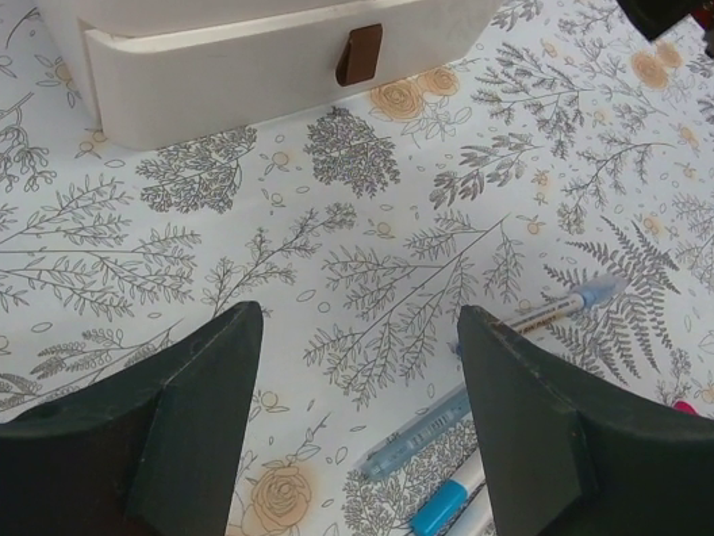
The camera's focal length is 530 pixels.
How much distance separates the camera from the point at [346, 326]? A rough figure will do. 0.28 m.
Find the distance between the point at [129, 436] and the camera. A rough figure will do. 0.07 m.
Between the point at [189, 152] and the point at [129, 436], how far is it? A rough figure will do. 0.24 m.
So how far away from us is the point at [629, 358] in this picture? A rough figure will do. 0.34 m.
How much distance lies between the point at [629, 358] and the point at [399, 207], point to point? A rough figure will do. 0.18 m.
